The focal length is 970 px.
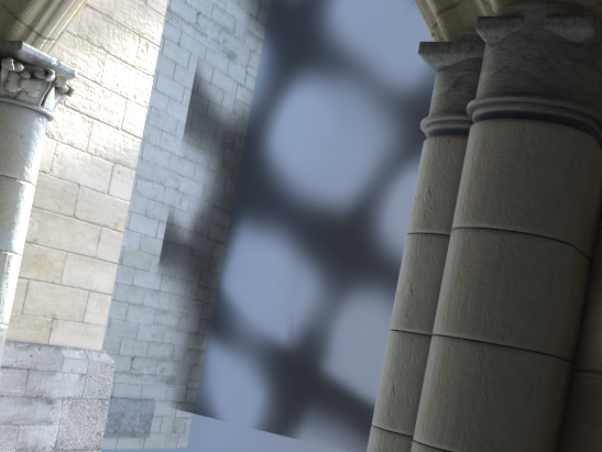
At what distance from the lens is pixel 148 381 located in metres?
7.69

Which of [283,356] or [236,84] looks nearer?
[283,356]

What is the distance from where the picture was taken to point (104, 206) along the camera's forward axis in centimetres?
401

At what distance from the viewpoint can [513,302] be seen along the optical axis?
2.01m

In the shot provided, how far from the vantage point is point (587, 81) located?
2.08 metres

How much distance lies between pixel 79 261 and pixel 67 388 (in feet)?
1.71

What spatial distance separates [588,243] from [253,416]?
2.44m

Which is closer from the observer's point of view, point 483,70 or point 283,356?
point 483,70

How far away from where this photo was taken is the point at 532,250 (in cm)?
202

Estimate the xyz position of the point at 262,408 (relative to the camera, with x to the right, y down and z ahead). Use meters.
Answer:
(-0.17, 0.82, 4.32)

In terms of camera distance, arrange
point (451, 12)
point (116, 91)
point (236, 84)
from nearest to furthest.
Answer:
point (451, 12) → point (116, 91) → point (236, 84)

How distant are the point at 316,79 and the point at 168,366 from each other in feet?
4.93

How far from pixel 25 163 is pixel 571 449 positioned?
6.04 feet

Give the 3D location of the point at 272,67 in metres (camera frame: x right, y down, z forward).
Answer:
(-0.14, -0.74, 4.63)

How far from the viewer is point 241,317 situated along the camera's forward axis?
4.46 m

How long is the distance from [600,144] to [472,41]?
1.22ft

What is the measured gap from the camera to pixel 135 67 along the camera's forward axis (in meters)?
4.11

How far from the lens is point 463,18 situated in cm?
237

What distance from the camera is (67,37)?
373 centimetres

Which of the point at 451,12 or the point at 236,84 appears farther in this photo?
the point at 236,84

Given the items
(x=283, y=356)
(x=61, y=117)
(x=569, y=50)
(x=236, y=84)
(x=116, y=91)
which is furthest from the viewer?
(x=236, y=84)

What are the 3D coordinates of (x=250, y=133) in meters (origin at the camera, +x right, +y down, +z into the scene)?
(-0.24, -0.43, 4.62)

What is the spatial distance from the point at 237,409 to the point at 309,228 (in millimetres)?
5141
